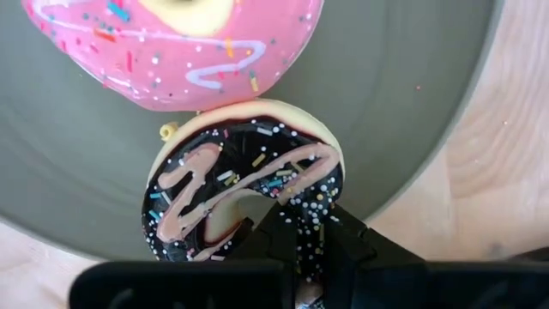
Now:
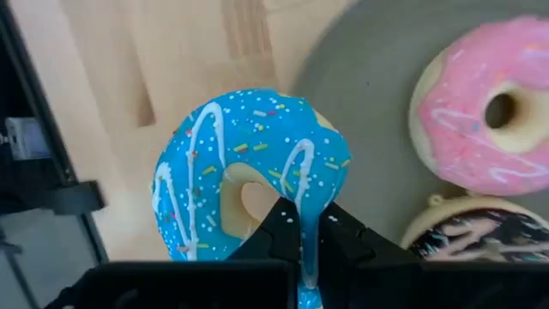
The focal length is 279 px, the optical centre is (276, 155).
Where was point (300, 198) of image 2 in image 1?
moved
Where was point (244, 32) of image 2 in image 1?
out of view
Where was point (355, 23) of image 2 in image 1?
out of view
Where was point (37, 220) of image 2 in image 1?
out of view
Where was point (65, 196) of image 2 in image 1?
out of view
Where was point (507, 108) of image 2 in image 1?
out of view
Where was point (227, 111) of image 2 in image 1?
out of view
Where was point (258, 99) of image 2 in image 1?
out of view
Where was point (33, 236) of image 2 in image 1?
out of view
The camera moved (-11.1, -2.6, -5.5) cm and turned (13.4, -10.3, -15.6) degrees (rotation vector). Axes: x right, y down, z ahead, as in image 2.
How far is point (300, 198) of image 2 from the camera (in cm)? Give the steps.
Same point in image 1: it moved, so can't triangulate
Depth ≈ 8.9 cm
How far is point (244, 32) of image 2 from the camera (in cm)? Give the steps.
Same point in image 1: out of view, so can't triangulate
Depth ≈ 17.1 cm
